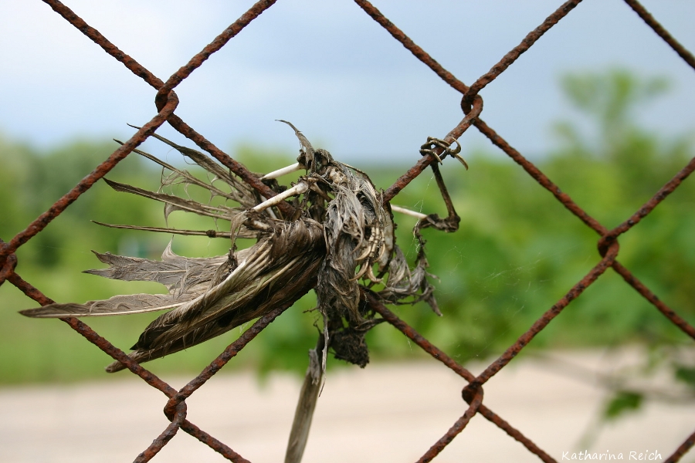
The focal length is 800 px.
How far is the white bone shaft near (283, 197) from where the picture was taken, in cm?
24.2 centimetres
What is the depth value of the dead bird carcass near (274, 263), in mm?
241 millimetres
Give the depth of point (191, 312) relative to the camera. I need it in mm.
237 millimetres
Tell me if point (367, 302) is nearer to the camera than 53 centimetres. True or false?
True
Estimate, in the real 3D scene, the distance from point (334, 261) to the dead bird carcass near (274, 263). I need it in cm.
1.8 centimetres
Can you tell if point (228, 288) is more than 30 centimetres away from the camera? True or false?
False
